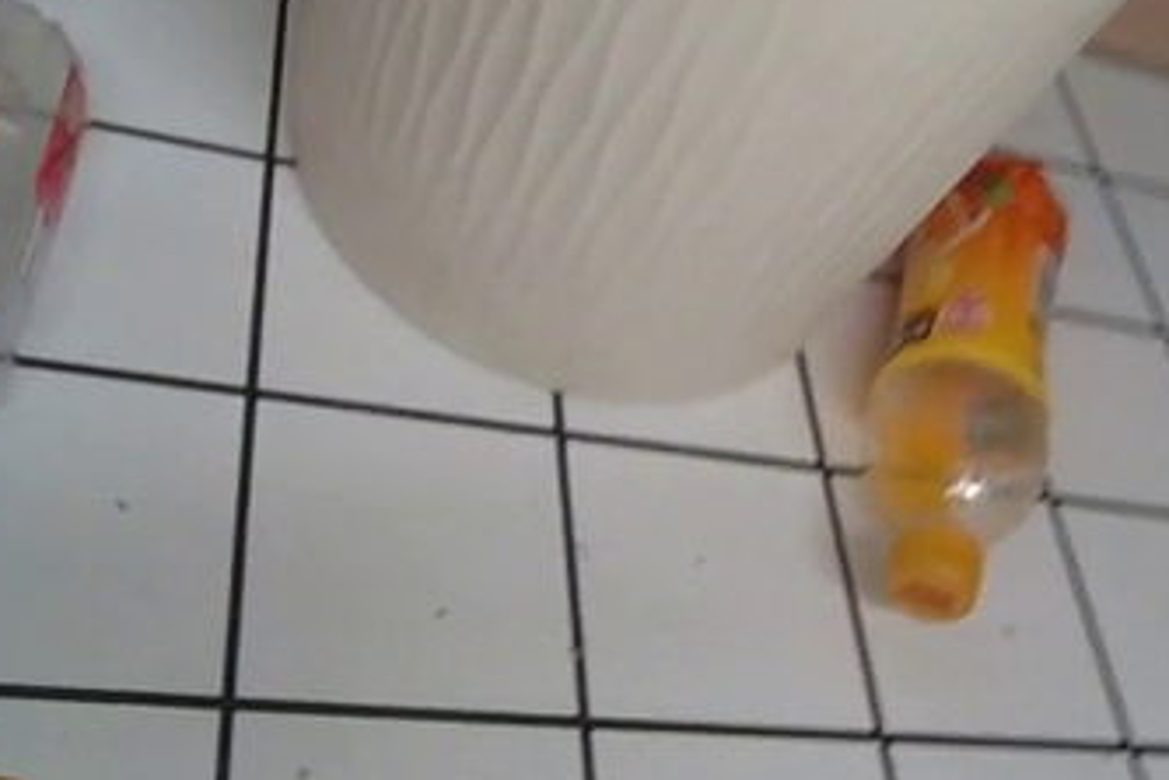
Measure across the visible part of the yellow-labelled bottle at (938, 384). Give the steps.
True size ≈ 5.9 cm
Edge pixels: (877, 379), (1048, 395)
Apparent size = √((1048 - 877)² + (395 - 379)²) = 172 px
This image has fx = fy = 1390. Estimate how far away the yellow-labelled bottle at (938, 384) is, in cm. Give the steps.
Depth = focal length · true size / apparent size = 1390 · 5.9 / 172 = 47.7 cm
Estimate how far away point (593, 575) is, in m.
0.429
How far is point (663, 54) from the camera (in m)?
0.346
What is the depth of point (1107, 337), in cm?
61.1
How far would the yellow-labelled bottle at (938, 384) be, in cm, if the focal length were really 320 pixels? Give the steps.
Depth = focal length · true size / apparent size = 320 · 5.9 / 172 = 11.0 cm
